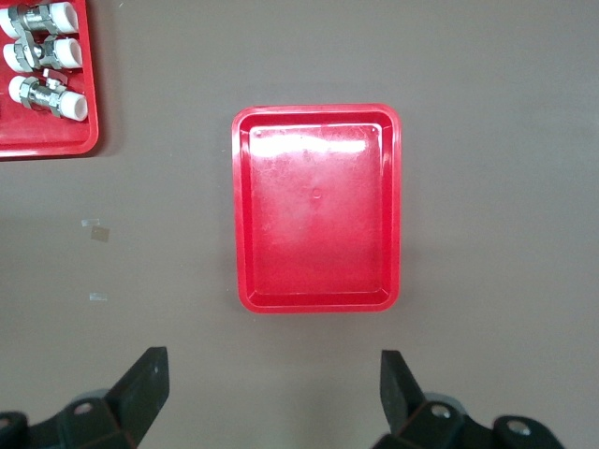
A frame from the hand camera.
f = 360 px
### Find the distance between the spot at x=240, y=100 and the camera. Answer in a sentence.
The distance from the camera to the spot at x=240, y=100 is 23.1 inches.

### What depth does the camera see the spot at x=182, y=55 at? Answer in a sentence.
The camera sees the spot at x=182, y=55 at a depth of 22.8 inches.

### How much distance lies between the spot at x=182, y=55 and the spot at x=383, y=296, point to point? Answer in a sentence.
Measured point to point, the spot at x=182, y=55 and the spot at x=383, y=296 are 20.1 inches apart.

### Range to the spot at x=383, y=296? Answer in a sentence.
The range from the camera to the spot at x=383, y=296 is 23.7 inches.

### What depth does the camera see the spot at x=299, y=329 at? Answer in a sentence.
The depth at the spot at x=299, y=329 is 24.9 inches.

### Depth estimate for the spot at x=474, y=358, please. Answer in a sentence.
Looking through the camera, the spot at x=474, y=358 is about 24.9 inches away.

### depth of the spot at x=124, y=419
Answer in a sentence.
Relative to the camera, the spot at x=124, y=419 sits at a depth of 4.5 inches.

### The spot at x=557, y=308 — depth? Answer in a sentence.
The spot at x=557, y=308 is at a depth of 24.4 inches.

